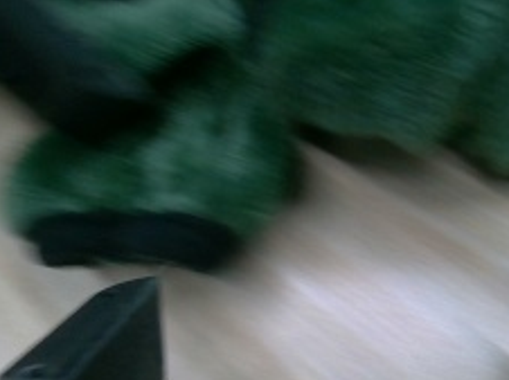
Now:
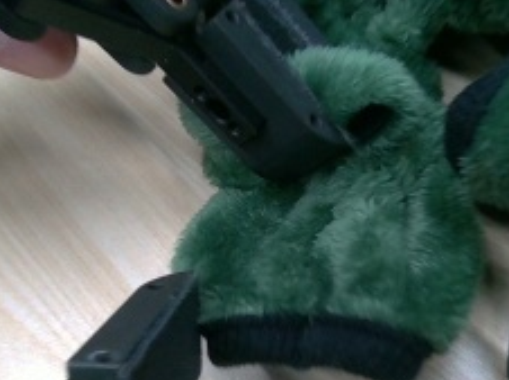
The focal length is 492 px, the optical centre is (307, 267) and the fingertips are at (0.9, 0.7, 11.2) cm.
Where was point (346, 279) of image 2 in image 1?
[158, 180]
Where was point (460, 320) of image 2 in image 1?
[259, 214]
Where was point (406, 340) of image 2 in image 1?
[209, 228]
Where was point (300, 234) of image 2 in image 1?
[120, 147]
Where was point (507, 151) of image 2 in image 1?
[288, 58]
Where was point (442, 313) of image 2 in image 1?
[241, 206]
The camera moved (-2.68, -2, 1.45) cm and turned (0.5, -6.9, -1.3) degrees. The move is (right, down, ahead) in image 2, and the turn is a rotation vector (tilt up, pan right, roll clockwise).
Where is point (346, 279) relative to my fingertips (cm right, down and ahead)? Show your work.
Match in image 1: (158, 180)
Lens distortion: small
Without the rotation = (158, 180) rotated by (-0.5, 6.9, 1.3) degrees = (223, 184)
Parallax in x = 223 - 346 = -123 px
Pixels from centre = 223 - 307 = -84 px
Depth = (focal length × move right - pixels from centre × move ahead) / parallax = (492 × (-2.68) - (-84) × 1.45) / (-123) = (-1318.56 - (-121.8)) / (-123) = -1196.76 / (-123) = 9.7 cm
Right of the camera = (x - centre x) × depth / focal length = (346 - 307) × 9.7 / 492 = 0.8 cm
Down from the camera = (y - centre y) × depth / focal length = (279 - 267) × 9.7 / 492 = 0.2 cm
Offset = (right, down, depth) - fingertips = (0.8, 0.2, 9.7) - (0.9, 0.7, 11.2) = (-0.1, -0.5, -1.5) cm
Between the fingers? yes
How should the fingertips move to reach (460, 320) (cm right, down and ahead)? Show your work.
Match in image 1: (259, 214)
Lens distortion: small
Without the rotation = (259, 214) rotated by (-0.5, 6.9, 1.3) degrees = (320, 218)
Parallax in x = 320 - 460 = -140 px
Pixels from centre = 320 - 307 = 13 px
Depth = (focal length × move right - pixels from centre × move ahead) / parallax = (492 × (-2.68) - 13 × 1.45) / (-140) = (-1318.56 - 18.85) / (-140) = -1337.41 / (-140) = 9.6 cm
Right of the camera = (x - centre x) × depth / focal length = (460 - 307) × 9.6 / 492 = 3.0 cm
Down from the camera = (y - centre y) × depth / focal length = (320 - 267) × 9.6 / 492 = 1.0 cm
Offset = (right, down, depth) - fingertips = (3.0, 1.0, 9.6) - (0.9, 0.7, 11.2) = (2.1, 0.3, -1.6) cm
Between the fingers? maybe
